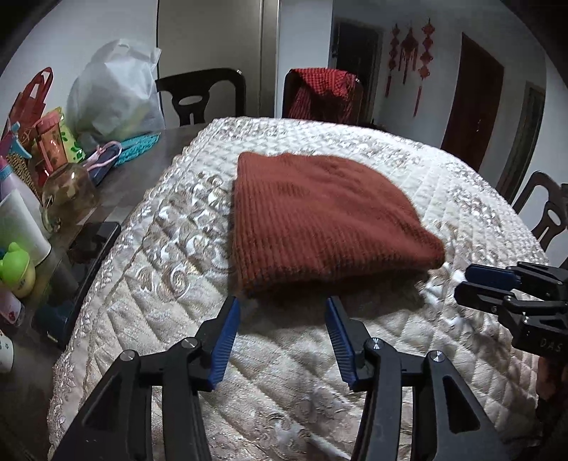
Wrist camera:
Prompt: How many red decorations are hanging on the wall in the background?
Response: There are three red decorations hanging on the wall.

Prompt: Checking: how far is the surface at [422, 315] from my camera right now in cm? No need to be exact. Write numbers in words.
Response: Fifteen centimetres.

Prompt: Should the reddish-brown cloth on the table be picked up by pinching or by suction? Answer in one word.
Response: Pinching

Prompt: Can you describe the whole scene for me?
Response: A reddish-brown piece of cloth lies on a table with a pale quilted, patterned cover, and black gripper fingers reach in from the bottom edge. Assorted items, including a white plastic bag, are crowded along the left side. Behind the table are dark chairs, pale walls and red hanging decorations.

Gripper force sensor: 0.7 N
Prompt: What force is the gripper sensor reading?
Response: The gripper force sensor reads 0.7 N.

Prompt: what is distance of the surface at [304, 182] to the camera
Measure in cm. No need to be exact. Write numbers in words.
Response: Twenty-one centimetres.

Prompt: Answer this for the image: the surface at [297, 231] closer to the camera than the red checked cloth located at [323, 92]? (Y/N)
Response: Y.

Prompt: Compute the depth of the surface at [211, 168] in camera coordinates. Measure in cm. No need to be exact. Write numbers in words.
Response: Thirty-one centimetres.

